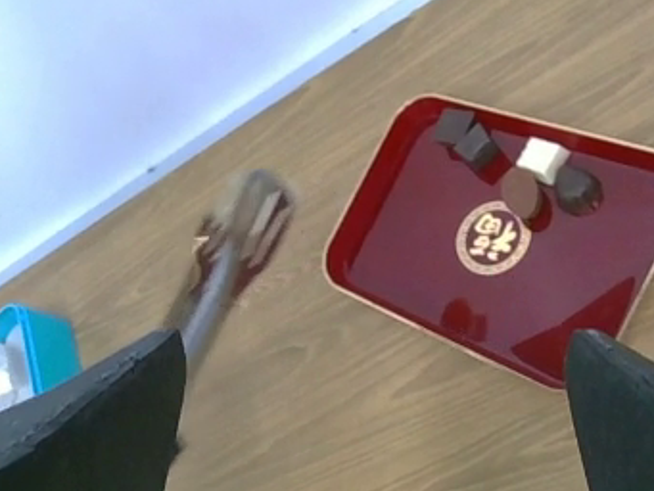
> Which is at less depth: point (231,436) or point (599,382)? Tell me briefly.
Point (599,382), I think.
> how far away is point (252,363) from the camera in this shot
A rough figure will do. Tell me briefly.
Estimated at 0.58 m.
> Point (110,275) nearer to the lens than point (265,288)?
nope
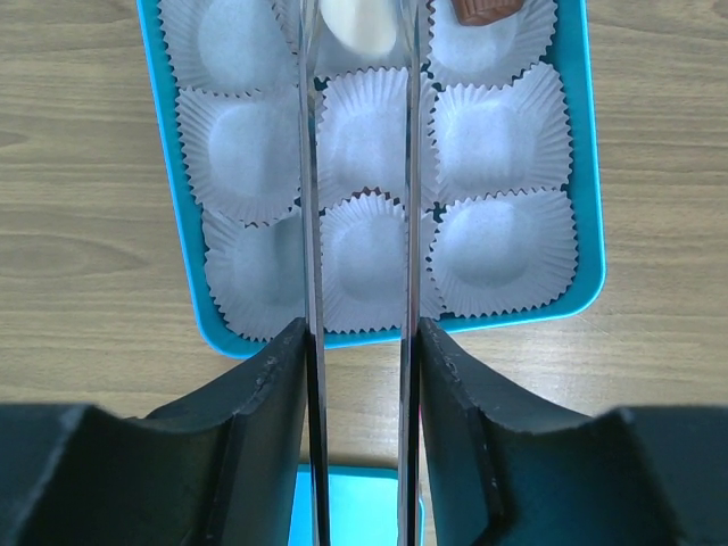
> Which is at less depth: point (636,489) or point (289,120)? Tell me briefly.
Point (636,489), I think.
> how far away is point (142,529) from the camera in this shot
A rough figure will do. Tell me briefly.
Estimated at 0.05 m.
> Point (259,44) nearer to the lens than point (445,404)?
nope
